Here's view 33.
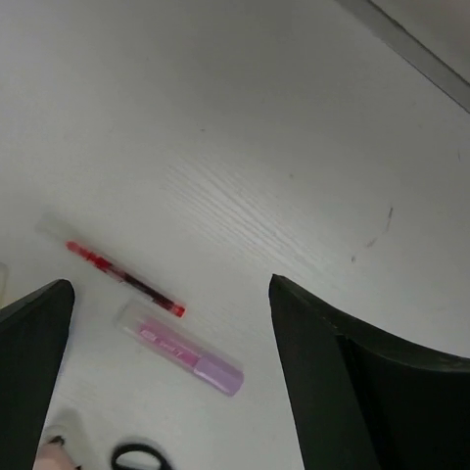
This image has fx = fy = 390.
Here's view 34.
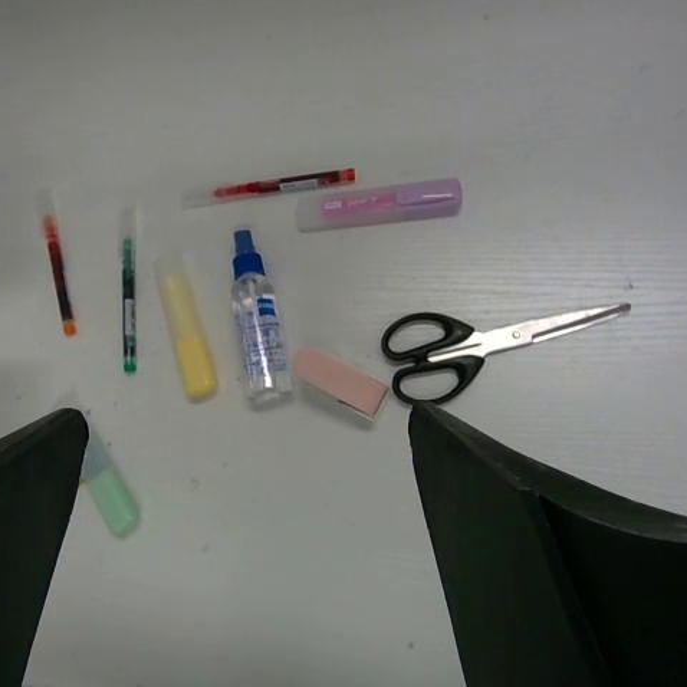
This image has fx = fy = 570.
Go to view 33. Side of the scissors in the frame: left.
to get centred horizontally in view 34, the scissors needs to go left.
